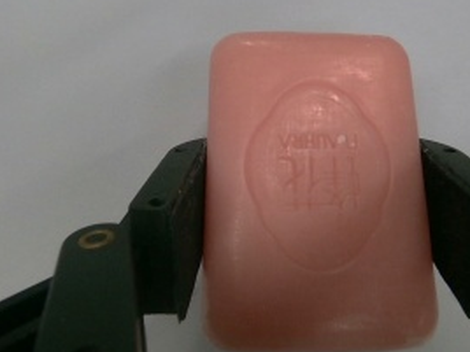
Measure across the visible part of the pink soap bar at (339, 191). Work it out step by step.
True size: about 4.9 cm
Edge pixels: (207, 191), (423, 191)
Apparent size = 423 - 207 = 216 px
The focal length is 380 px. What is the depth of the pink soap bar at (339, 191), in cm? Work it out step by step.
Distance = focal length * true size / apparent size = 380 * 4.9 / 216 = 8.6 cm
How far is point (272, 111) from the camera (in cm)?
8.7
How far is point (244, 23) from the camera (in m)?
0.142
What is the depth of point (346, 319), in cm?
7.8
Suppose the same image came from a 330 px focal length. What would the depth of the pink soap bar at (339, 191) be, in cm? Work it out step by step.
Distance = focal length * true size / apparent size = 330 * 4.9 / 216 = 7.5 cm
